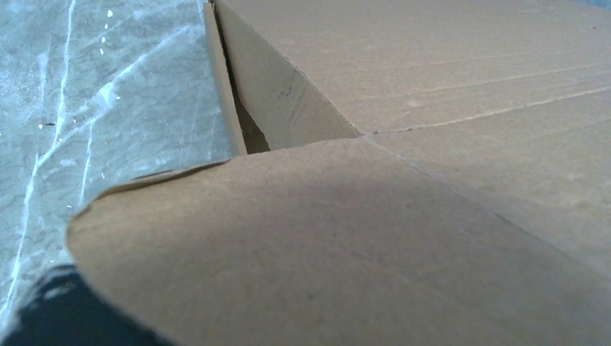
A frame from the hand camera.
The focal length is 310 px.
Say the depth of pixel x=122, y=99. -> I'd estimate 22.9 centimetres.
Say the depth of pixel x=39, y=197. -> I'd estimate 20.9 centimetres.
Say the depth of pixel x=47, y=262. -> I'd estimate 20.8 centimetres.
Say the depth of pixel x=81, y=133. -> I'd estimate 21.9 centimetres.
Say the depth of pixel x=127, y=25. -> I'd estimate 23.2 centimetres.
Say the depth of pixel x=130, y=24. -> I'd estimate 23.3 centimetres.
